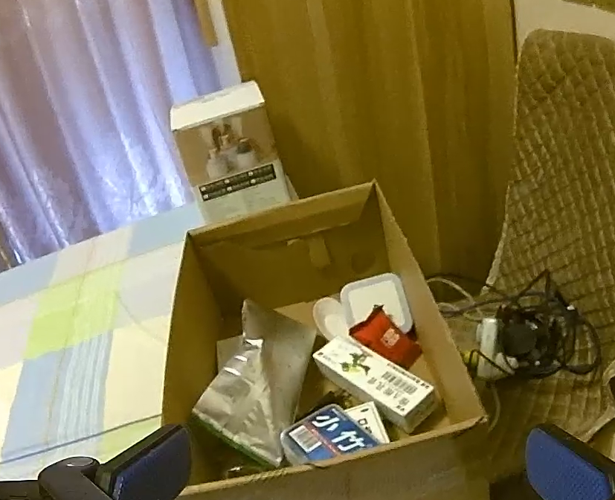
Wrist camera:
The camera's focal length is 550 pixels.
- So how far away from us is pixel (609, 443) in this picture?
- 596 mm
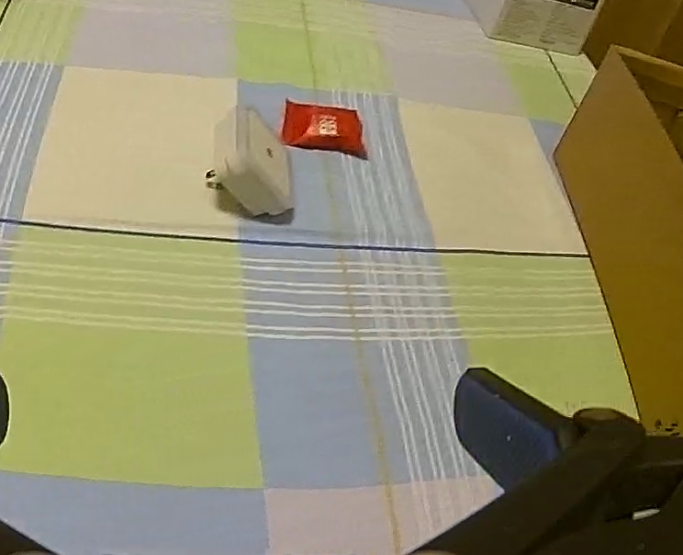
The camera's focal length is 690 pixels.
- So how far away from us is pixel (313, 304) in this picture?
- 443 mm
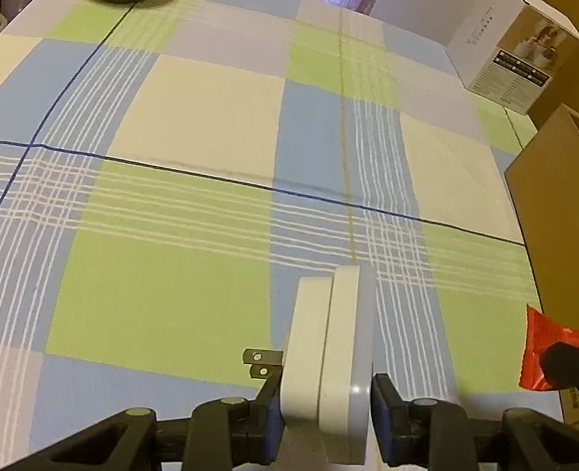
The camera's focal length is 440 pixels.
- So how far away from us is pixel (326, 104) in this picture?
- 474 mm
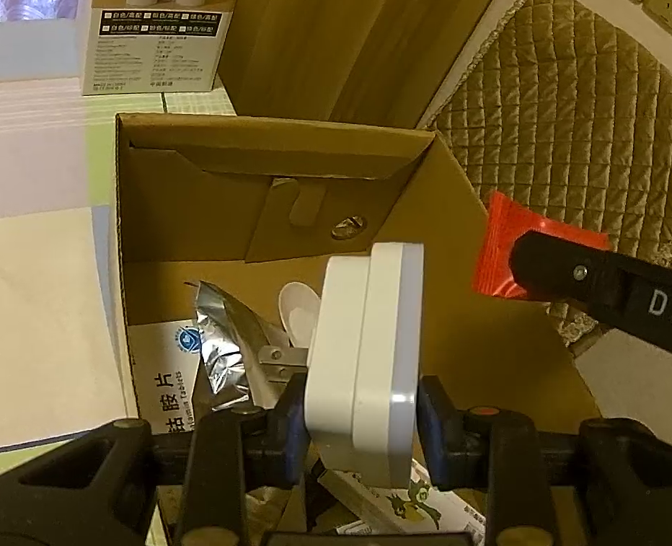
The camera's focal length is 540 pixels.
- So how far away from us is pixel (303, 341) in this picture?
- 365 mm
